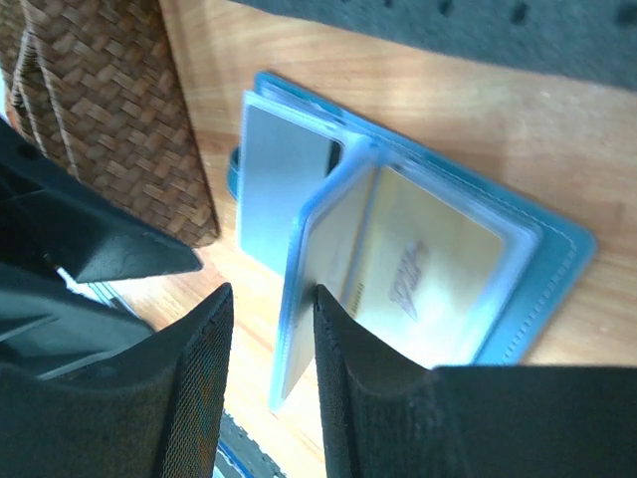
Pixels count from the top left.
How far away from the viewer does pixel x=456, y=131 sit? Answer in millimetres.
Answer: 143 millimetres.
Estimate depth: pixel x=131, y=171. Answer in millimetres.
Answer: 259 millimetres.
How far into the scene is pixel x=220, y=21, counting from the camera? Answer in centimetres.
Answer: 22.3 centimetres.
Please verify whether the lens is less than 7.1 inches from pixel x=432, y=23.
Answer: Yes.
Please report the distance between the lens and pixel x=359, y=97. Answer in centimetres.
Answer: 16.9 centimetres.
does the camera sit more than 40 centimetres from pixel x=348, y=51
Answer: No.
